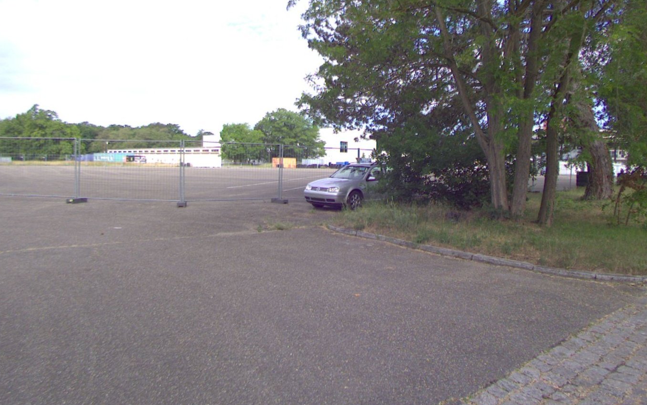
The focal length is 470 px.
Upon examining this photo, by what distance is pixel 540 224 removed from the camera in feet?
33.9

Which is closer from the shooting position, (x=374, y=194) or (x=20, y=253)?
(x=20, y=253)

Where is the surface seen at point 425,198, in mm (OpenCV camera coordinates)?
(2876, -124, 13418)

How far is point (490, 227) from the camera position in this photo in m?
9.18

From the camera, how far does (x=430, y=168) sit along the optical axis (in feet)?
37.9

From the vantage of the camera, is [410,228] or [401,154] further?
[401,154]

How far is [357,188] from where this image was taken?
47.9 feet

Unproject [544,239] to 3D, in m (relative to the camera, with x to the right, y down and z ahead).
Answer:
(3.70, 0.59, 8.12)

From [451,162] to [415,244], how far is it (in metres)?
3.21

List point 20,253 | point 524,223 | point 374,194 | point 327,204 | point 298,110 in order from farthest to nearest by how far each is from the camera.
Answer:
point 327,204, point 374,194, point 298,110, point 524,223, point 20,253

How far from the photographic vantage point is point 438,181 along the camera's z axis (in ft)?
37.8

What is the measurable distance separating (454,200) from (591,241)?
3.90 m

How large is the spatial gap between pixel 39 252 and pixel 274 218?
5.33 meters

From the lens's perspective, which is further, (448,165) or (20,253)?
(448,165)

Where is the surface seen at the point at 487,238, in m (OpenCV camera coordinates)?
(2.82, 0.59, 8.32)

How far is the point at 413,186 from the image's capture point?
1211 centimetres

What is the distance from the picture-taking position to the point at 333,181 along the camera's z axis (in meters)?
14.3

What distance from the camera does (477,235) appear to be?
337 inches

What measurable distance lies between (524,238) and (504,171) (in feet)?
8.25

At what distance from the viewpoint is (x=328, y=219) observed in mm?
12228

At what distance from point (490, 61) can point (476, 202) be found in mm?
3337

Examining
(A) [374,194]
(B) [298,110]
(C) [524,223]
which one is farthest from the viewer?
(A) [374,194]

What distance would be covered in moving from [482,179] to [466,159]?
4.25 ft
